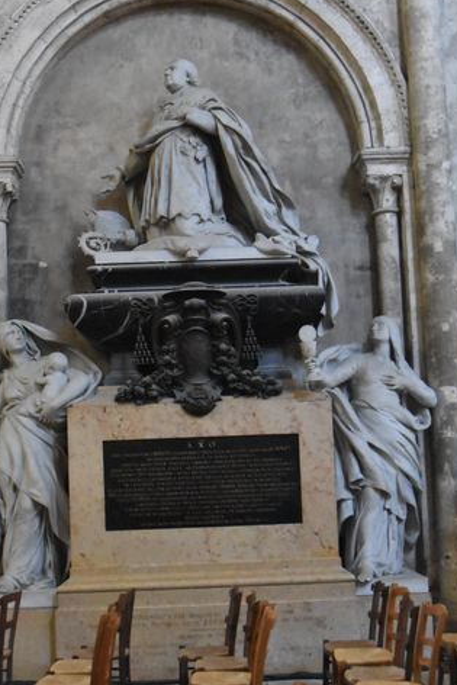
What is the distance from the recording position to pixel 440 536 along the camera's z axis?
8.82m

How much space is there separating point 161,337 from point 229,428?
0.97 m

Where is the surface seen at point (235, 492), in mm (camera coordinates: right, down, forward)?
(58, 1190, 7968)

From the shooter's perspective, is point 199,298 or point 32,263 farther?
point 32,263

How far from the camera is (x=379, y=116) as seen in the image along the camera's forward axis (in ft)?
31.6

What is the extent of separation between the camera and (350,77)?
980 centimetres

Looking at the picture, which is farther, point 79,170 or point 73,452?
point 79,170

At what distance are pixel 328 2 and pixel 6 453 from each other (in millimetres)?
5256

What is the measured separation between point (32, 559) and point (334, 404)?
281 cm

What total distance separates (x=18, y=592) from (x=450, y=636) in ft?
9.42

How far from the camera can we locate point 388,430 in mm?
8429

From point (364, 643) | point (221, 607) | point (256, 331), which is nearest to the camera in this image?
point (364, 643)

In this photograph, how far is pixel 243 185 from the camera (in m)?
9.26

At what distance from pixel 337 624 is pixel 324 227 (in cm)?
407

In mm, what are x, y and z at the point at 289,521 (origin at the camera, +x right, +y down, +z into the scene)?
(479, 1407, 7892)

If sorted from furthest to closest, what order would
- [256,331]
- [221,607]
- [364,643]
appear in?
1. [256,331]
2. [221,607]
3. [364,643]

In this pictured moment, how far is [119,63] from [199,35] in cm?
85

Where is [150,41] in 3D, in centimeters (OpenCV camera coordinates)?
(-79, -302, 1028)

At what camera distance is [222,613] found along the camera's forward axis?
7.48 meters

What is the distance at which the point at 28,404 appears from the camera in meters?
8.31

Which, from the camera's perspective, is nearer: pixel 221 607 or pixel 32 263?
pixel 221 607

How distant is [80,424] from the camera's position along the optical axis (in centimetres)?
795

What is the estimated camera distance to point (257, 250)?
8724 mm
